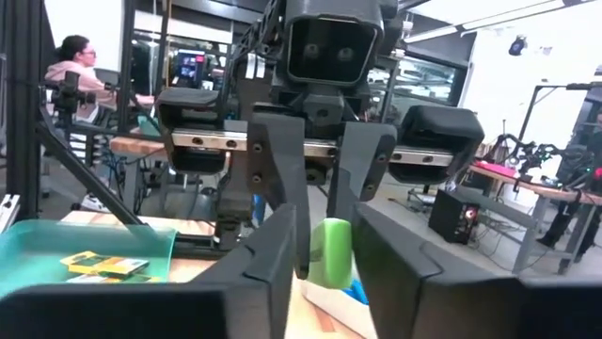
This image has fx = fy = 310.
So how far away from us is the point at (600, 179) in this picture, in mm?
2754 mm.

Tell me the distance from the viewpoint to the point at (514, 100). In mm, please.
4224 mm.

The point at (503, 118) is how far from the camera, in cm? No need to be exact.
420 cm.

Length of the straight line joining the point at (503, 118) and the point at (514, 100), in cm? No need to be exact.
30 cm.

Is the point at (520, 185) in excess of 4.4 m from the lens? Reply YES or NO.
NO.

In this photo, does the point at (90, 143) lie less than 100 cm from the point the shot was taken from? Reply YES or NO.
NO.

